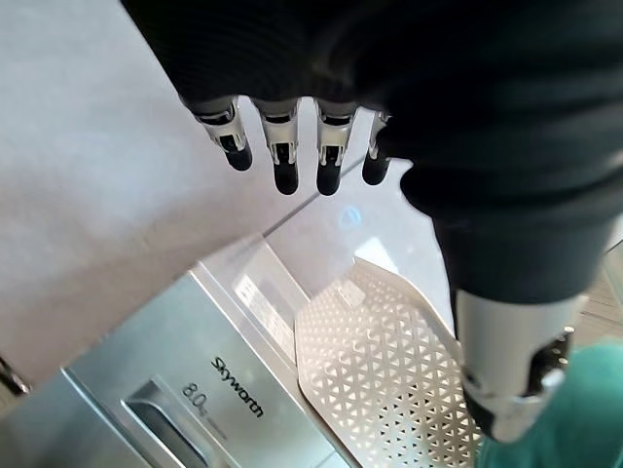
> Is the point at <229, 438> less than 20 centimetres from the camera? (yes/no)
no
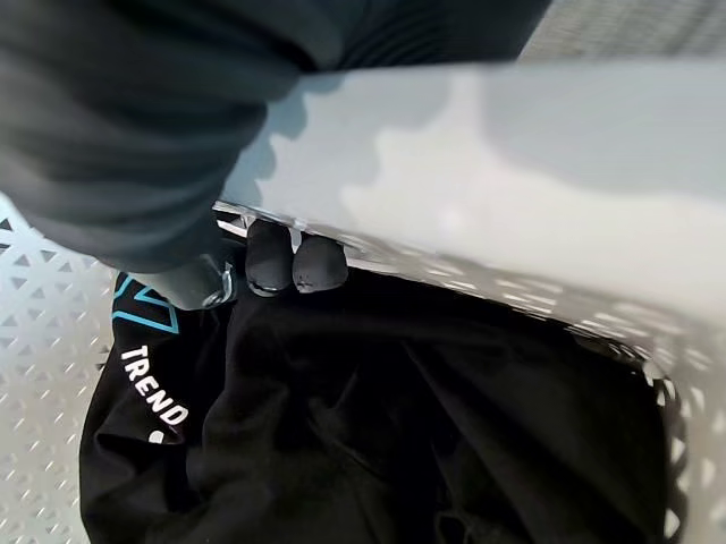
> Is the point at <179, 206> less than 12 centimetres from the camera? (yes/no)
yes
